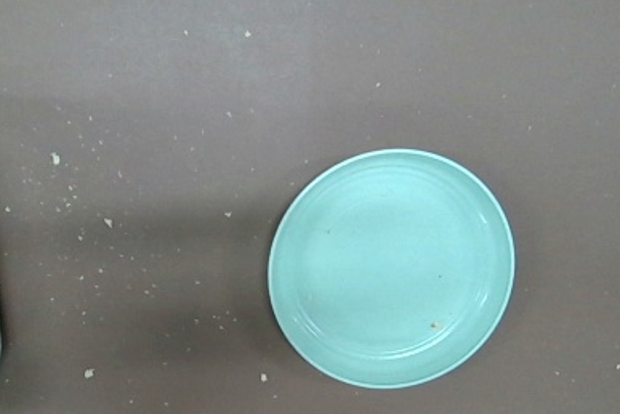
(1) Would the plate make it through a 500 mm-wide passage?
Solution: yes
